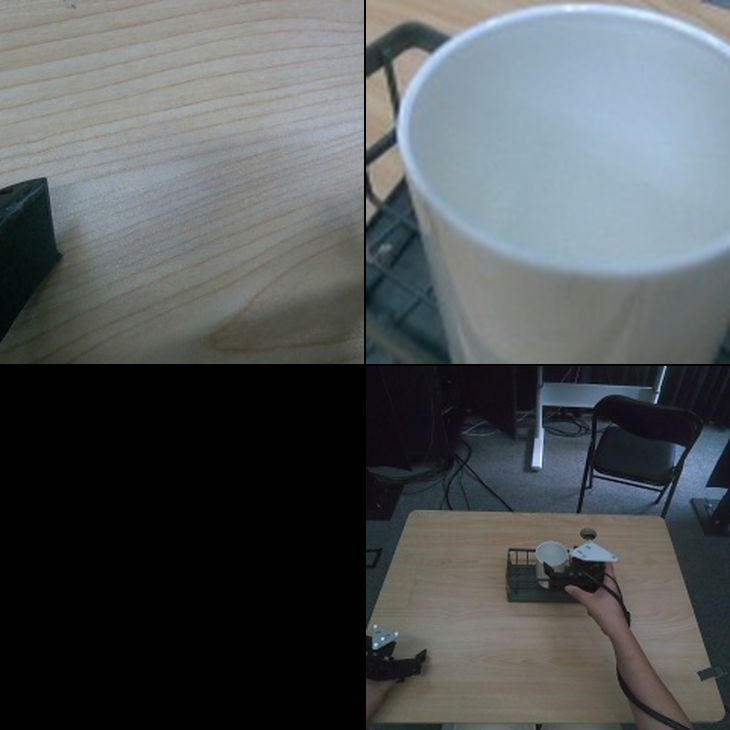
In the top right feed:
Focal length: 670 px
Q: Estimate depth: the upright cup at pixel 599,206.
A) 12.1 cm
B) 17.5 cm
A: B
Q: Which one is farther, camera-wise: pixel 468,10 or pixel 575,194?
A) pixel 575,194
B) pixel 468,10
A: B
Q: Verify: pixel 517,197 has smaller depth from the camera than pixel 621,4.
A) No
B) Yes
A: B
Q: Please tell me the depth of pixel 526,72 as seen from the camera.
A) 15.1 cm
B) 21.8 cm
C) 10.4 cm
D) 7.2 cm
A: A
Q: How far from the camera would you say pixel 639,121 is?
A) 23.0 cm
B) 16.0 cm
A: B
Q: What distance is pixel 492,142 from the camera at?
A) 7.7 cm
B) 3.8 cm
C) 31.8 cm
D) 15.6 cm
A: D
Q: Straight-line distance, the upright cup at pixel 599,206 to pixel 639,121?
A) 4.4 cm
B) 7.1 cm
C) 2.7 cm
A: C
